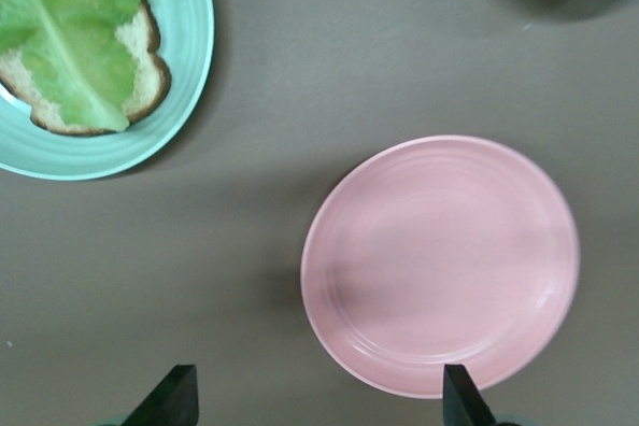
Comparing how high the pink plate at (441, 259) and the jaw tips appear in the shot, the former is higher.
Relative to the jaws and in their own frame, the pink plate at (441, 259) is 8.1 centimeters to the right, 1.6 centimeters up and 15.4 centimeters forward.
